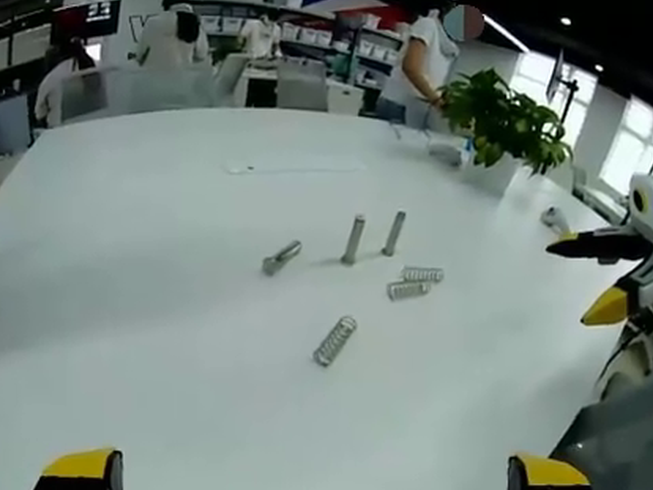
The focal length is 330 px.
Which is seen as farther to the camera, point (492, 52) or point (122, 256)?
point (492, 52)

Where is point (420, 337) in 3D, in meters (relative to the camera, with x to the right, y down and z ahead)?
(0.091, 0.087, 0.302)

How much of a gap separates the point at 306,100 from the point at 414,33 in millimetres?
1187

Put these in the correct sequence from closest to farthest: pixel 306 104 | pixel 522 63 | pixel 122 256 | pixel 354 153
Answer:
pixel 122 256 < pixel 354 153 < pixel 306 104 < pixel 522 63

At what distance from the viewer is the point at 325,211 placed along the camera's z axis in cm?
48.2

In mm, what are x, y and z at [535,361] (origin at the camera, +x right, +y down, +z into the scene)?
(239, 121, 308)

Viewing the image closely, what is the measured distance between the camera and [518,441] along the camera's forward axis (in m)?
0.215

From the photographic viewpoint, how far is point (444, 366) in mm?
276

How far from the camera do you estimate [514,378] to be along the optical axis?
27.9cm

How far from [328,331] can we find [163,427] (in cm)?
16.0

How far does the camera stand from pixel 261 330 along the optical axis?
0.269 m

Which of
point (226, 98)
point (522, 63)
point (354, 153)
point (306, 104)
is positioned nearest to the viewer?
point (354, 153)

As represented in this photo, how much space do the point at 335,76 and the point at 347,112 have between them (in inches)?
49.64

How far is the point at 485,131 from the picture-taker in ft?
2.502

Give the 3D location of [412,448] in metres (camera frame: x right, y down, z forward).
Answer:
(0.063, 0.143, 0.200)

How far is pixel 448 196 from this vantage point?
2.299 feet

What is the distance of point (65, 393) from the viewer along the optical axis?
0.170 meters

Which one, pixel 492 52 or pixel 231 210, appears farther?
pixel 492 52

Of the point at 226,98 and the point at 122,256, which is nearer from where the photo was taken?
the point at 122,256

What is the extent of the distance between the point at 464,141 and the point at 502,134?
2.989 ft

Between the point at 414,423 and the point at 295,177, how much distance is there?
0.456 metres

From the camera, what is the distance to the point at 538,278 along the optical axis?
0.485 m

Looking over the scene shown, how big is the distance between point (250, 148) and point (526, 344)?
612 mm
